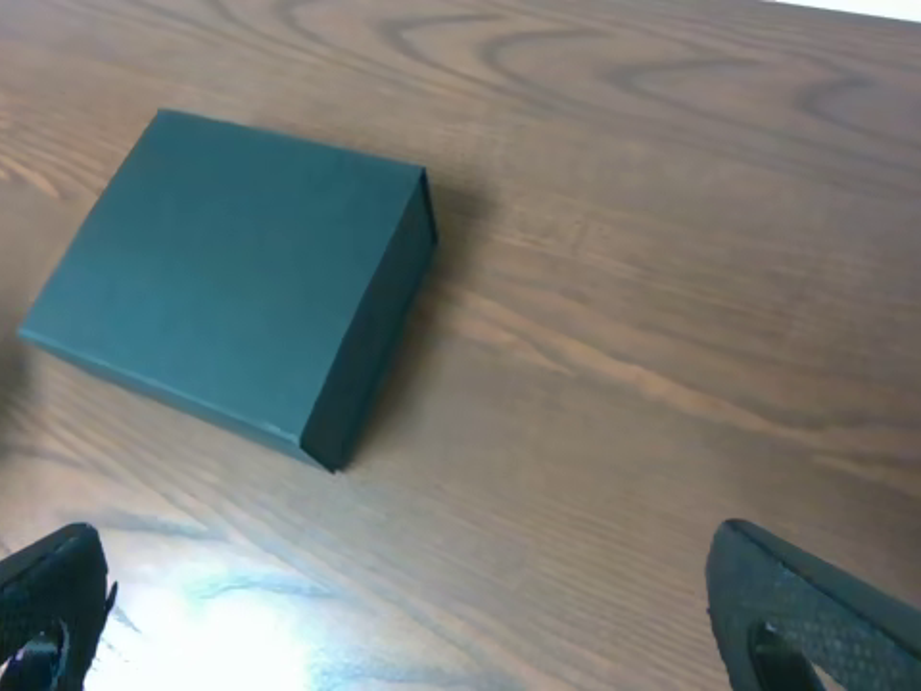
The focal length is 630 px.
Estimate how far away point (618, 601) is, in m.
0.344
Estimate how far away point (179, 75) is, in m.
0.564
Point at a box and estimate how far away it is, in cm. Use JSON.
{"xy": [225, 296], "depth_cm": 36.0}
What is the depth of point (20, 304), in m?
0.496
